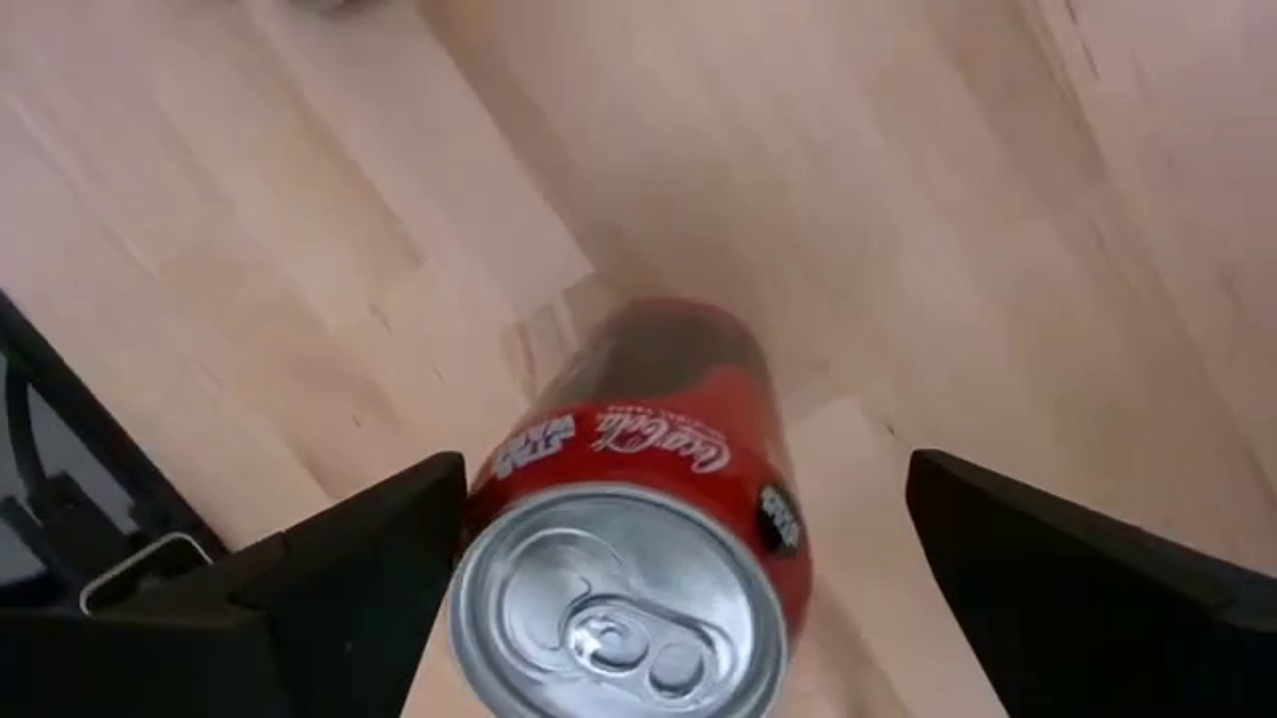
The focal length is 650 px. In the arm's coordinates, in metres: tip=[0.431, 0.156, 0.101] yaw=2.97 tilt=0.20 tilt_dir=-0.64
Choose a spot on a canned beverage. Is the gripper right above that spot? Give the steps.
Canned beverage: pixel (631, 591)
Going straight down, the gripper lands at: (694, 473)
Error right in the image ≈ -0.007 m
Error up in the image ≈ -0.010 m
Image right, in the arm's axes = (cos(yaw), sin(yaw)) = (cos(2.97), sin(2.97)) = (-0.985, 0.171)
Image up, in the arm's axes = (-sin(yaw), cos(yaw)) = (-0.171, -0.985)
Move = error right * image right + error up * image up = -0.007 * (-0.985, 0.171) + (-0.010) * (-0.171, -0.985) = (0.009, 0.009) m
Target = tip + move = (0.431, 0.156) + (0.009, 0.009) = (0.440, 0.165) m
Length of the move = sqrt(0.009^2 + 0.009^2) = 0.013 m
Lined up (within 0.02 m)? 0.013 < 0.02, so yes
